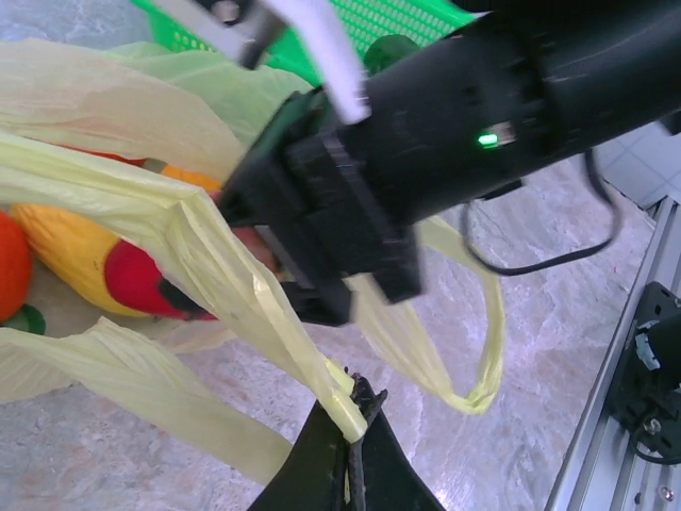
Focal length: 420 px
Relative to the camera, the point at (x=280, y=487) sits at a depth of 5.5 cm.
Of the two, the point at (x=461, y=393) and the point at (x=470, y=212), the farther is the point at (x=470, y=212).
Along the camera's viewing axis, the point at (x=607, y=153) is 61.8 cm out.
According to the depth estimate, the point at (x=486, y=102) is 12.2 cm from the camera.
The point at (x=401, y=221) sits 14.0 cm from the camera.
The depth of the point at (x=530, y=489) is 29.6 cm.
